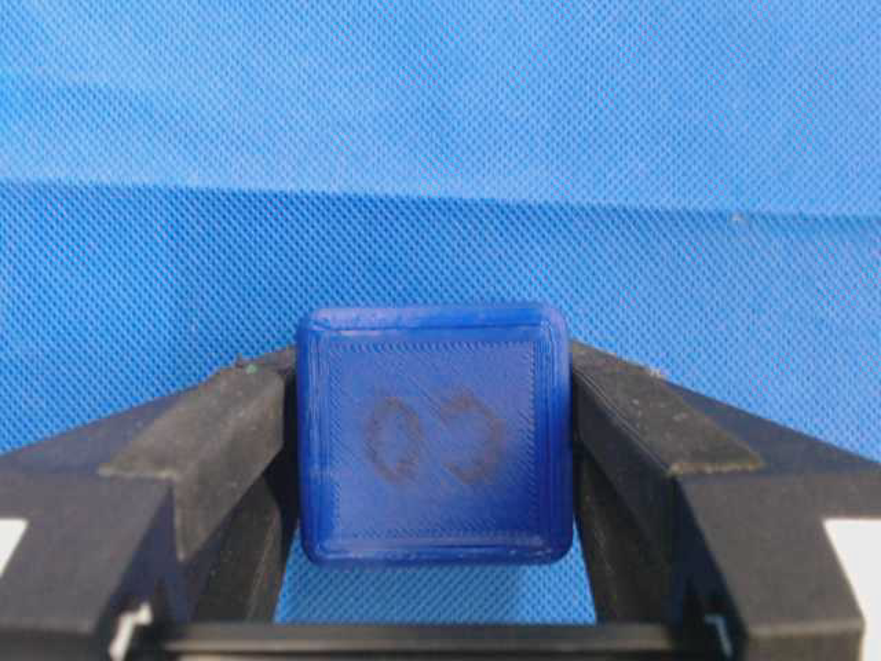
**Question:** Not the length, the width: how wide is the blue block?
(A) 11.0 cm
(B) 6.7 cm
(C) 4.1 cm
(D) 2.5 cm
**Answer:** (C) 4.1 cm

